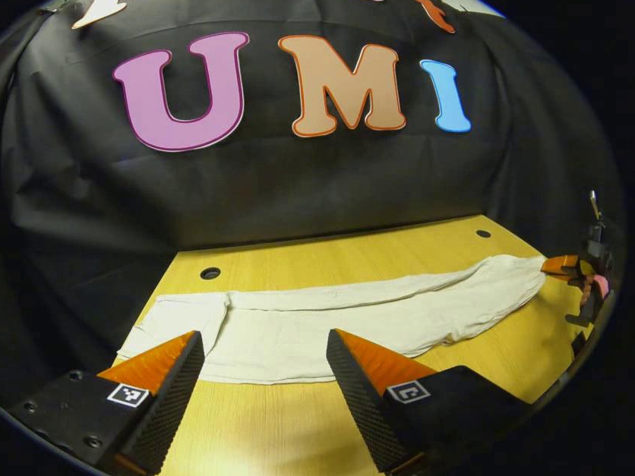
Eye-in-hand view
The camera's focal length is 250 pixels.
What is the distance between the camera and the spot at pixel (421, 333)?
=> Looks like 34.9cm.
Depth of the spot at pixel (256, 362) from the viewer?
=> It's roughly 30.5cm from the lens.
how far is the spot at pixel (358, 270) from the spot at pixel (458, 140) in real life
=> 53.3cm or so.
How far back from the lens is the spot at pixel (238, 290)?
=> The spot at pixel (238, 290) sits about 49.9cm away.
